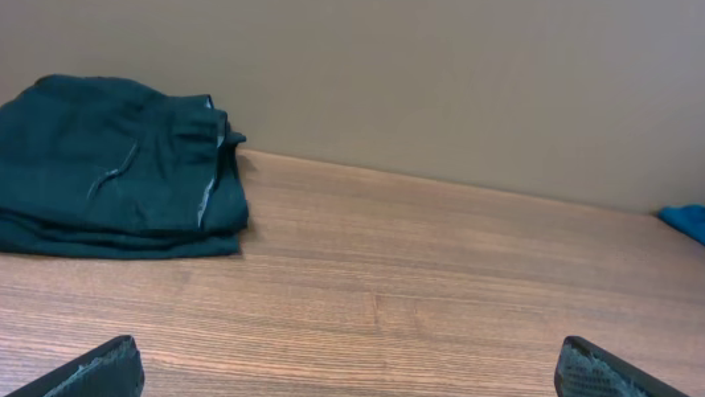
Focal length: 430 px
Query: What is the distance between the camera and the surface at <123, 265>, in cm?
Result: 35.7 cm
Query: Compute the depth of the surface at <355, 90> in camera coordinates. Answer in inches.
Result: 22.7 in
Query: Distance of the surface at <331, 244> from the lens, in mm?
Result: 450 mm
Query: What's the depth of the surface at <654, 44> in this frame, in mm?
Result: 572 mm
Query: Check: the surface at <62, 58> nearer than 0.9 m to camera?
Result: yes
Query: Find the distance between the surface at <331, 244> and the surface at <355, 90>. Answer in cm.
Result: 23.1 cm
